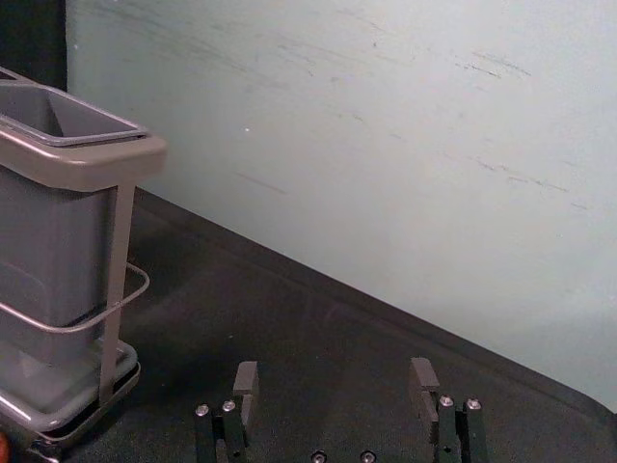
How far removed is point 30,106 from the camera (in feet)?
0.586

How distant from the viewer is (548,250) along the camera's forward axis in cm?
62.0

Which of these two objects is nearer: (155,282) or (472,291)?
(155,282)

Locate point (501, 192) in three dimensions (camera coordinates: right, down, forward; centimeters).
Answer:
(31.5, -6.5, 61.3)

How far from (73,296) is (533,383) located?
398mm

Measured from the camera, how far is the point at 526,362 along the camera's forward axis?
0.696m

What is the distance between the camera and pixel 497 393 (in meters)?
0.342

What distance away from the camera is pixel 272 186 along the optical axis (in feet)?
2.433

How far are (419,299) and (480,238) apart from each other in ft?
0.530

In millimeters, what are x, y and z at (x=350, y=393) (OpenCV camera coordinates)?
(33, 124, 292)

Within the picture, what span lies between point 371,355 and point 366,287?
0.420m

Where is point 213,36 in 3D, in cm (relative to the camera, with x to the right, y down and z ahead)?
(-17.0, -35.3, 67.8)

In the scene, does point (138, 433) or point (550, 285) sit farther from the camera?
point (550, 285)

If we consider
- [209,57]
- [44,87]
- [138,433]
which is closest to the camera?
[44,87]

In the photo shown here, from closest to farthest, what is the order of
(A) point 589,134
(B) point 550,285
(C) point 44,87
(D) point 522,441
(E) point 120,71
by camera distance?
1. (C) point 44,87
2. (D) point 522,441
3. (A) point 589,134
4. (B) point 550,285
5. (E) point 120,71

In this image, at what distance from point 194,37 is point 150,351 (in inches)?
24.30

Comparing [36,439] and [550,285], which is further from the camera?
[550,285]

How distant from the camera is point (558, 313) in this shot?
648mm

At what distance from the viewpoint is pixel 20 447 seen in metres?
0.190

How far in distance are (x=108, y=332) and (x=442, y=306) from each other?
24.97 inches

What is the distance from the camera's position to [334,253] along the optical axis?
74.8cm

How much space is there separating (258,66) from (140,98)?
0.273 metres

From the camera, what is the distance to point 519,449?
29.6cm
